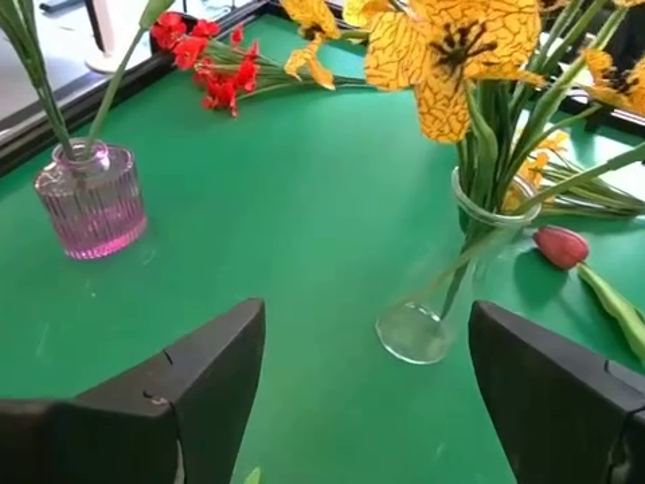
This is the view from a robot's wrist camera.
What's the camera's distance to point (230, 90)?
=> 479 mm or so.
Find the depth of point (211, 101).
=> It's about 483 mm away.
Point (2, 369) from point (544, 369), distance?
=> About 310 mm.
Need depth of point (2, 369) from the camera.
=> About 264 mm from the camera.
